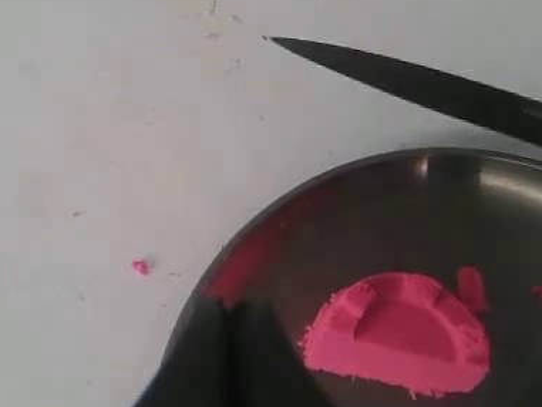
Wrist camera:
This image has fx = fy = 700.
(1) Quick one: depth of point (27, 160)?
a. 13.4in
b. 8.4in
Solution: a
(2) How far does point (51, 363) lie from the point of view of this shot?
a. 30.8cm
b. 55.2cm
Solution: a
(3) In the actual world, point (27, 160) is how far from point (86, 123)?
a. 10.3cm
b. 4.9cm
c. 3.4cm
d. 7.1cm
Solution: c
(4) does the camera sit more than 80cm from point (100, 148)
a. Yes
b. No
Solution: b
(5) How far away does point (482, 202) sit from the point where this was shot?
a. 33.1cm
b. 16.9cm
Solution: a
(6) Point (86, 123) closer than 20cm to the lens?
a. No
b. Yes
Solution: a
